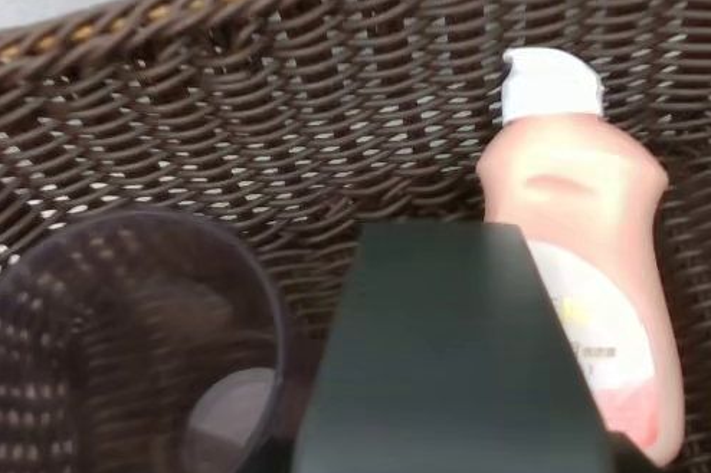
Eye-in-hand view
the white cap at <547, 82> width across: 2.7 centimetres
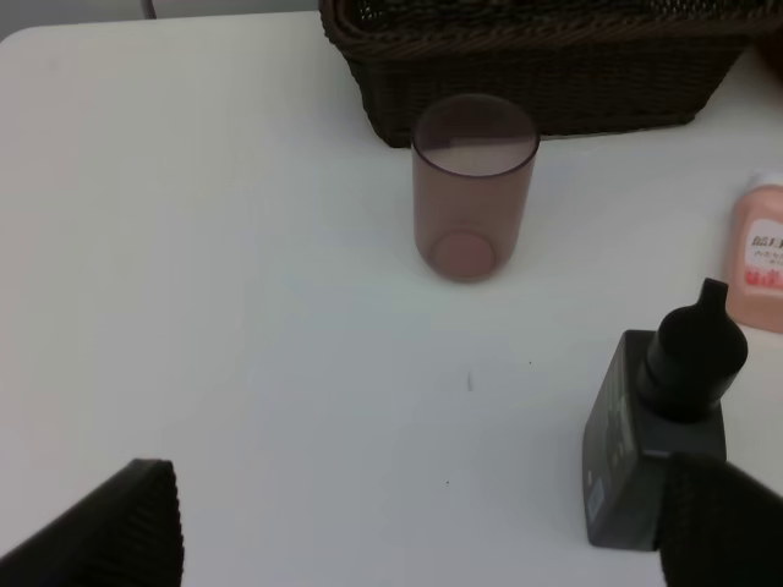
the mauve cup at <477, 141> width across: 6.1 centimetres
